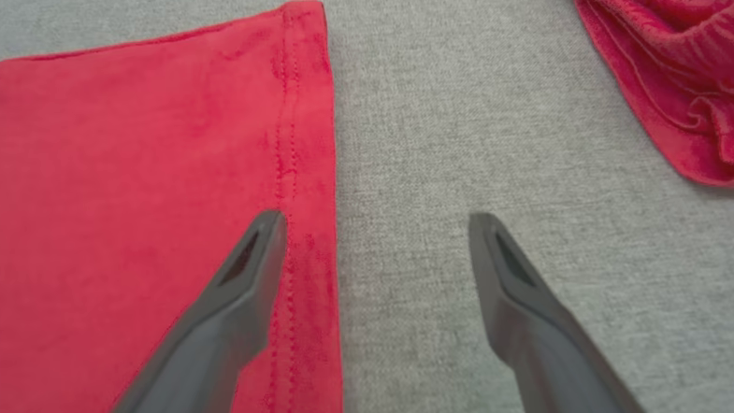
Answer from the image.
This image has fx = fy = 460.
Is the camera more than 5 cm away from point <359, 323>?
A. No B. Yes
B

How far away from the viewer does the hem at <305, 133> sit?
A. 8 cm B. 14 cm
B

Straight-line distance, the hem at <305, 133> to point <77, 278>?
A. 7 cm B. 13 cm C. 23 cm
A

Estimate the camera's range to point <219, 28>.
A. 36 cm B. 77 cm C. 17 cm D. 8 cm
C

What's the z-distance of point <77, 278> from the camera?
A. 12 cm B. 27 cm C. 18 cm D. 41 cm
A

